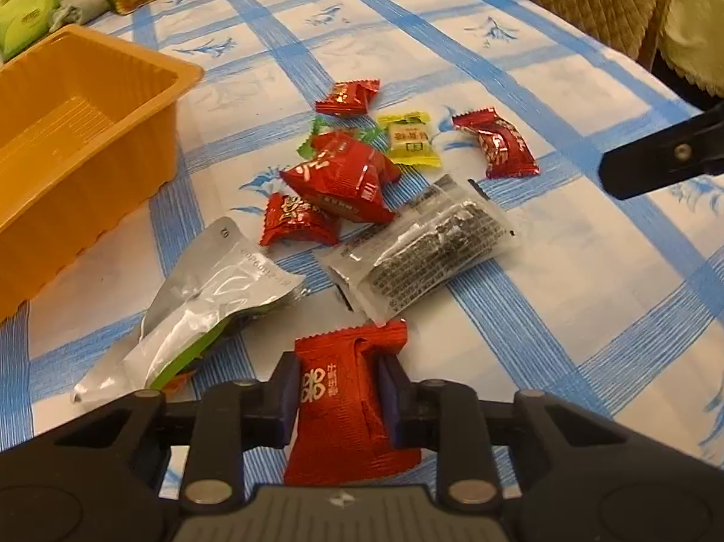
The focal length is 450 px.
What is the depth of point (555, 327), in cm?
17.9
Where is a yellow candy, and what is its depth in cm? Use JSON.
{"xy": [410, 139], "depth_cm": 24.8}
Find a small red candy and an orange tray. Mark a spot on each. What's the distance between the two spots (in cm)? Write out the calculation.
Small red candy: at (295, 220), depth ≈ 21.3 cm
Orange tray: at (26, 174), depth ≈ 29.3 cm
Gap in the image plane ≈ 23.4 cm
Depth gap = 29.3 − 21.3 = 8.0 cm
Total distance = √(gap in the image plane² + depth gap²) = √(23.4² + 8.0²) = 24.7 cm
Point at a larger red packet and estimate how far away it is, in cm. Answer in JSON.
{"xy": [346, 177], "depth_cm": 19.2}
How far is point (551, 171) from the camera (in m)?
0.237
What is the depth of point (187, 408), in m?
0.093
